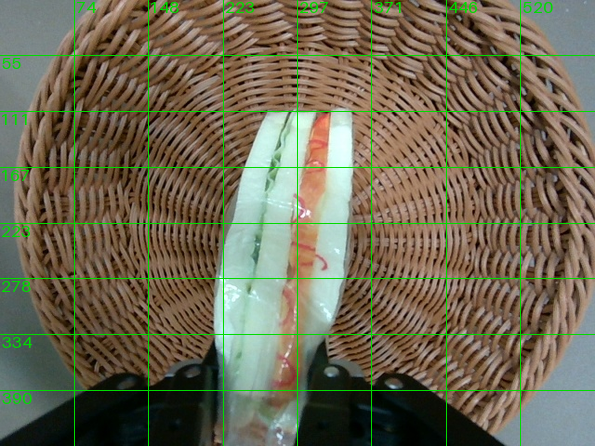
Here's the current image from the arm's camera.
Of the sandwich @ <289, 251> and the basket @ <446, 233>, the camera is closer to the sandwich.
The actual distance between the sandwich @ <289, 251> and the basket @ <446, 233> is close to 11 centimetres.
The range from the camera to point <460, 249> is 21 centimetres.
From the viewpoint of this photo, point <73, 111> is 19 centimetres away.
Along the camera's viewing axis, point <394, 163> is 21 centimetres out.
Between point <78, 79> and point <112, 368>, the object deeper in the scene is point <112, 368>.
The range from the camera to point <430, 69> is 18 centimetres.
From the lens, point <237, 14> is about 18 centimetres away.
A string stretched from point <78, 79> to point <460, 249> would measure 23 centimetres.
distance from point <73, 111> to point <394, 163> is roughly 17 centimetres
